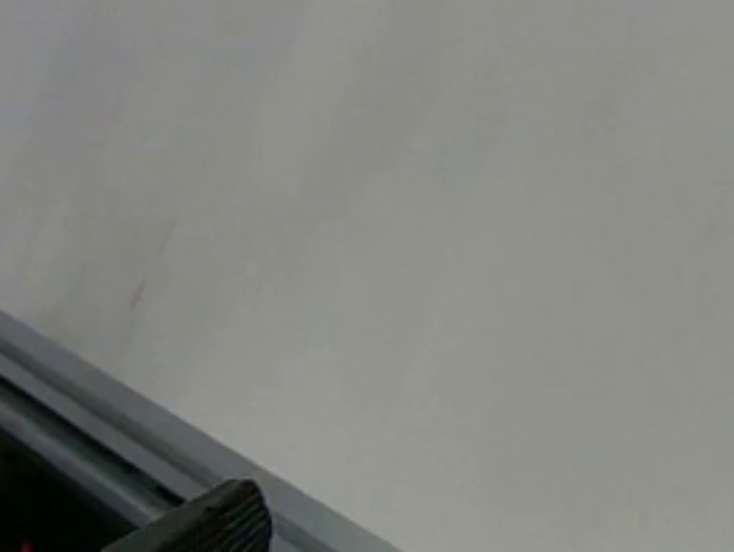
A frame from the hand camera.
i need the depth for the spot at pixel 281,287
50.6 centimetres
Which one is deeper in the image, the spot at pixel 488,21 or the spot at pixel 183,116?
the spot at pixel 183,116
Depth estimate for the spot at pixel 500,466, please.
39.8 centimetres
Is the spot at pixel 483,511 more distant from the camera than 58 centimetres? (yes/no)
no
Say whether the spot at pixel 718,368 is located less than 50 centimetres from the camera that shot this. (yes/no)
yes
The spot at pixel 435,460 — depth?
41.8 centimetres
